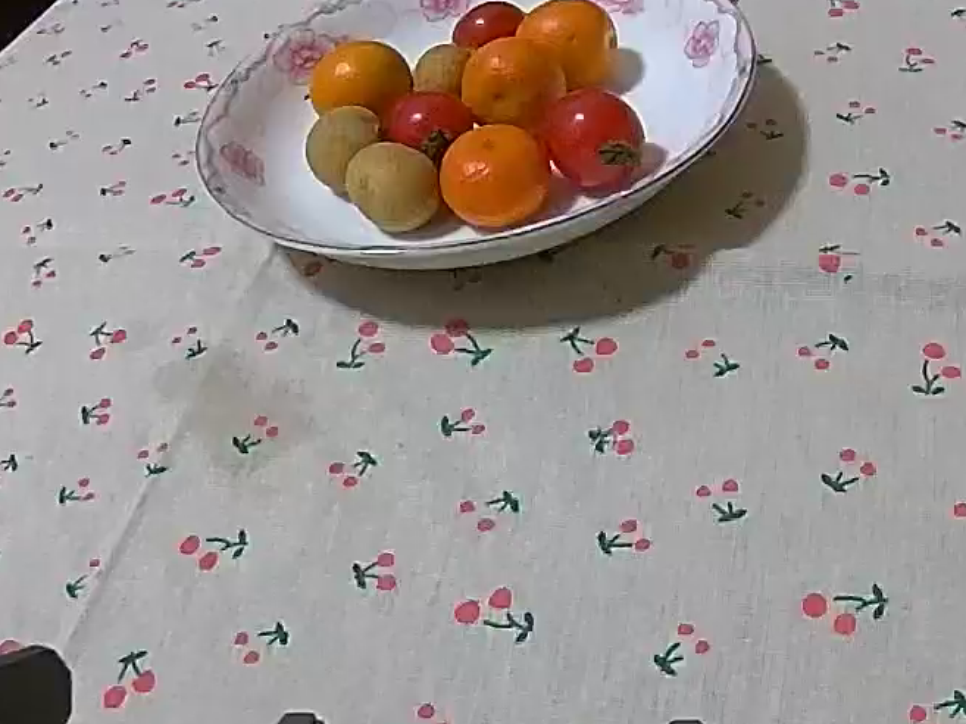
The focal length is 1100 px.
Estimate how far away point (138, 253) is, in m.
0.374
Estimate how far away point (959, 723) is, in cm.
21.9
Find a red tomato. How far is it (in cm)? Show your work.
Position in the image: (588, 133)
Edge pixels: (543, 139), (643, 139)
Span in the image = 643 - 543 = 100 px
True span: about 3.0 cm
Distance = focal length * true span / span in the image = 1100 * 3.0 / 100 = 33.0 cm
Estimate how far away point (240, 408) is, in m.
0.319
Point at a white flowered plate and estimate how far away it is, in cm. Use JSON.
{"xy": [685, 53], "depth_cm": 35.6}
